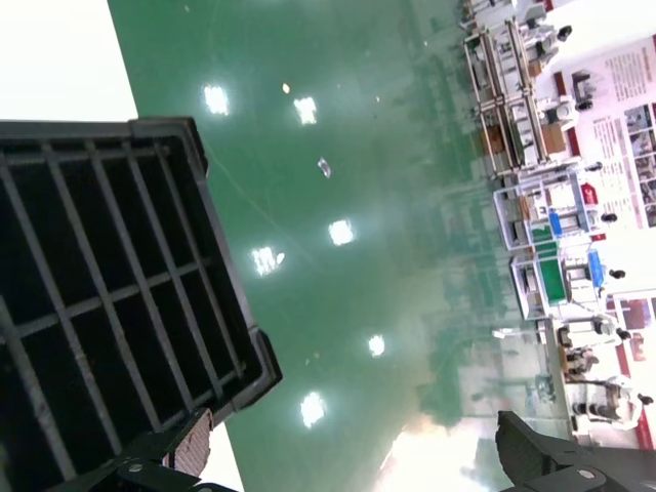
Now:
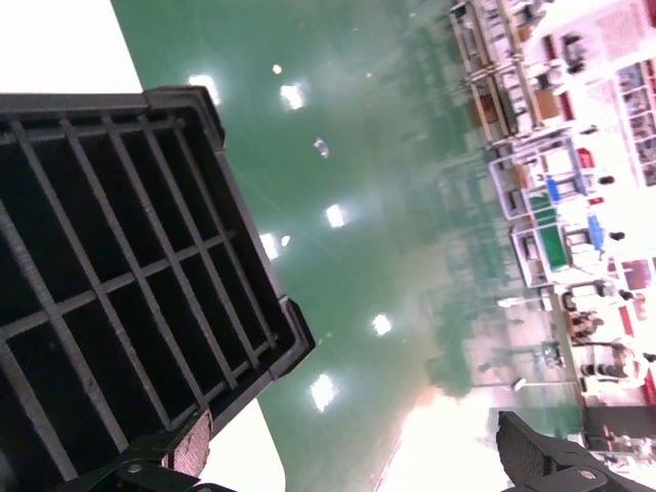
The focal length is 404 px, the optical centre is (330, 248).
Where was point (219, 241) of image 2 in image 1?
[194, 268]
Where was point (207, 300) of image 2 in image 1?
[175, 327]
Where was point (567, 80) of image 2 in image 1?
[575, 116]
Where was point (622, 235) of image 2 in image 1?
[623, 273]
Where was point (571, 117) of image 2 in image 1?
[577, 153]
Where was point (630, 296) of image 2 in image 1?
[628, 336]
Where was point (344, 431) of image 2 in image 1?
[325, 454]
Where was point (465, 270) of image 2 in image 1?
[462, 297]
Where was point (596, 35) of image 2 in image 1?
[605, 75]
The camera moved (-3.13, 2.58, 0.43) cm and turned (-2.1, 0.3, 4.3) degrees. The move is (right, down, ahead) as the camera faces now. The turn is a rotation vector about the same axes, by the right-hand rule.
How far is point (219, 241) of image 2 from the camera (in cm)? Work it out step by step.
In image 1: (194, 268)
Lens distortion: small
Without the rotation = (194, 268) rotated by (2.1, -0.3, -4.3) degrees = (193, 263)
Disparity in x = 193 - 219 = -26 px
Pixels from centre = 193 - 330 = -137 px
Depth = (focal length * move right - pixels from centre * move ahead) / disparity = (404 * (-3.13) - (-137) * 0.43) / (-26) = (-1264.52 - (-58.91)) / (-26) = -1205.61 / (-26) = 46.4 cm
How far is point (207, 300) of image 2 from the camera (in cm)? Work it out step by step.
In image 1: (175, 327)
Lens distortion: small
Without the rotation = (175, 327) rotated by (2.1, -0.3, -4.3) degrees = (179, 323)
Disparity in x = 179 - 207 = -28 px
Pixels from centre = 179 - 330 = -151 px
Depth = (focal length * move right - pixels from centre * move ahead) / disparity = (404 * (-3.13) - (-151) * 0.43) / (-28) = (-1264.52 - (-64.93)) / (-28) = -1199.59 / (-28) = 42.8 cm
